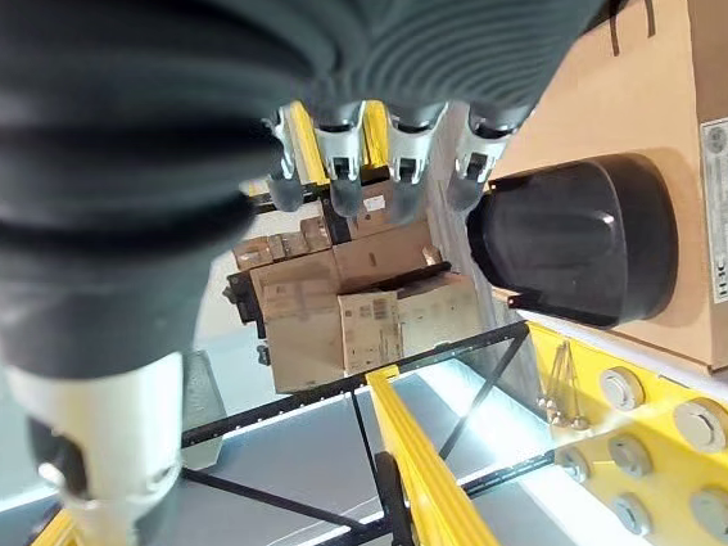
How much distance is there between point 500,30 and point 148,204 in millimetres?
69

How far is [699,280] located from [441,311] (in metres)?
1.51

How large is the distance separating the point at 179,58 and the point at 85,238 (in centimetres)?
3.2

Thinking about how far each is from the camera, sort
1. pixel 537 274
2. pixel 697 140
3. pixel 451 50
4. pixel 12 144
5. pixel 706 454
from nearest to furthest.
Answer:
1. pixel 12 144
2. pixel 451 50
3. pixel 697 140
4. pixel 537 274
5. pixel 706 454

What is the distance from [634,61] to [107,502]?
40.9 centimetres

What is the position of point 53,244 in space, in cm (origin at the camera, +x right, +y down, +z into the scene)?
(-5.0, -0.5, 6.5)

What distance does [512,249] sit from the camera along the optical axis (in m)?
0.50

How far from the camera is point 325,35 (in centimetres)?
7.1

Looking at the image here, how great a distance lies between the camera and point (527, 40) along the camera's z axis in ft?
0.26

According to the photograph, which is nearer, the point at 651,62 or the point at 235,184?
the point at 235,184

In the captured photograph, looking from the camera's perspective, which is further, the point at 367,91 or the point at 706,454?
the point at 706,454

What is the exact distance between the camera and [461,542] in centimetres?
52.2

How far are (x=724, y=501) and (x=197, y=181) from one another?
3.225 feet

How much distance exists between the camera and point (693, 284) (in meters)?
0.32

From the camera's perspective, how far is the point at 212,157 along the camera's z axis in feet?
0.23

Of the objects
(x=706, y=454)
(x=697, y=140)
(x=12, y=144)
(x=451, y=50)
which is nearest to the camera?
(x=12, y=144)

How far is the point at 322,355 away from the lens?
184.8 cm

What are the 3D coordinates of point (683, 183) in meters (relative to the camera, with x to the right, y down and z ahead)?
(0.236, -0.066, 0.310)

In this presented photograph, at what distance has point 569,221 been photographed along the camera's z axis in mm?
384

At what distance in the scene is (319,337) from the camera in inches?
71.67

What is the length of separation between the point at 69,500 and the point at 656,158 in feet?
1.32

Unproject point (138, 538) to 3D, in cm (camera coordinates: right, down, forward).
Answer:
(-6.5, 7.7, 11.5)

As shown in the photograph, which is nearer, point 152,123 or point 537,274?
point 152,123
